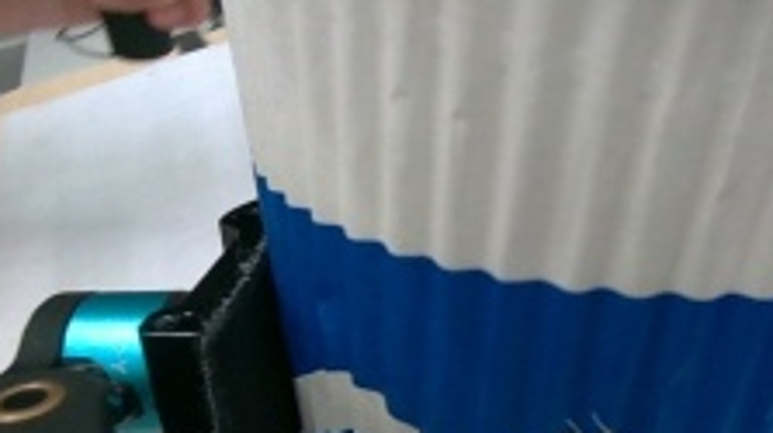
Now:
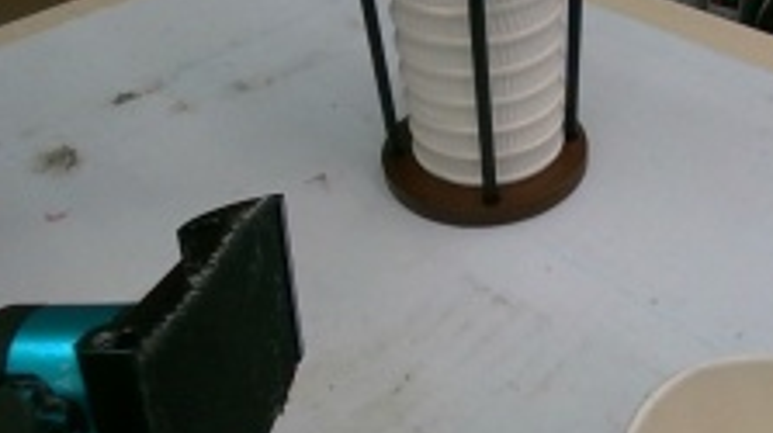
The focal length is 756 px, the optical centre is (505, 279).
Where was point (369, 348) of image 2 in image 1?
hidden
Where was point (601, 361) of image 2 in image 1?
out of view
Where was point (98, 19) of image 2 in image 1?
hidden
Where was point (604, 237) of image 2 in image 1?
out of view
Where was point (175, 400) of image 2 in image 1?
on the gripper
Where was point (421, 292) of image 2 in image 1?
hidden
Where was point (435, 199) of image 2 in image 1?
hidden
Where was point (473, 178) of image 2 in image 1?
out of view
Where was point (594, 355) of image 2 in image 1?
out of view
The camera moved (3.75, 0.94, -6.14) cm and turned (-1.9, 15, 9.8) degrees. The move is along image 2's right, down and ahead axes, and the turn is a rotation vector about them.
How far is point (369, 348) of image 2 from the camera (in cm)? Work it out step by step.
Match in image 1: hidden, so can't triangulate
Depth by eye ≈ 31.2 cm
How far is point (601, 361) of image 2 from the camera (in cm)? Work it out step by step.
Match in image 1: out of view, so can't triangulate
Depth by eye ≈ 30.0 cm
